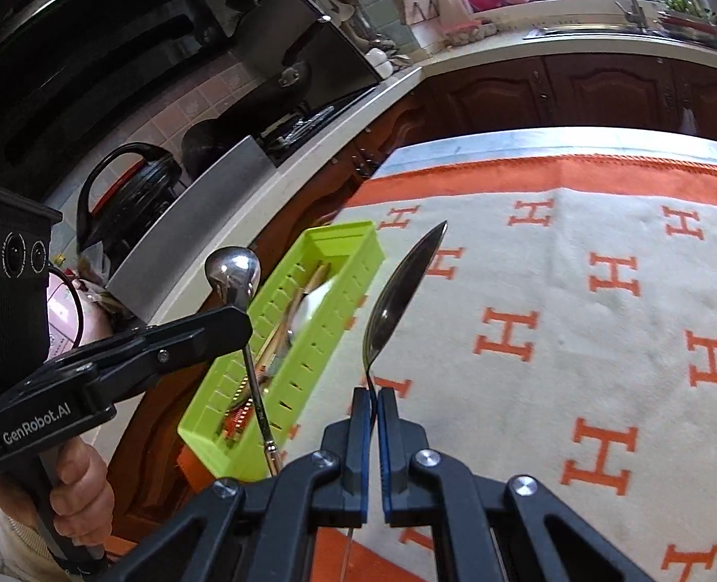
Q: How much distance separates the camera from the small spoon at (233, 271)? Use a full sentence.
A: The small spoon at (233, 271) appears at a camera distance of 134 millimeters.
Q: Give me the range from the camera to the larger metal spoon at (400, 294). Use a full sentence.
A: The distance from the camera to the larger metal spoon at (400, 294) is 136 millimeters.
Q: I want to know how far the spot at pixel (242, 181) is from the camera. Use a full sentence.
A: From the viewpoint of this photo, the spot at pixel (242, 181) is 497 millimeters away.
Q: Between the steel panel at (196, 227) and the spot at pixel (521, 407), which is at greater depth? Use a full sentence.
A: Comparing the spot at pixel (521, 407) and the steel panel at (196, 227), the more distant object is the steel panel at (196, 227).
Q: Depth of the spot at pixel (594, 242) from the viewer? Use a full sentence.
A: The distance between the lens and the spot at pixel (594, 242) is 226 millimeters.
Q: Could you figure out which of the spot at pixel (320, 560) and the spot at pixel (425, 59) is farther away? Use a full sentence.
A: From the camera's viewpoint, the farther of the spot at pixel (320, 560) and the spot at pixel (425, 59) is the spot at pixel (425, 59).
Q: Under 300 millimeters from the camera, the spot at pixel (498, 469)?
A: yes
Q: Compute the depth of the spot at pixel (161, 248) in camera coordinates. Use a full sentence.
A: In camera coordinates, the spot at pixel (161, 248) has a depth of 409 millimeters.
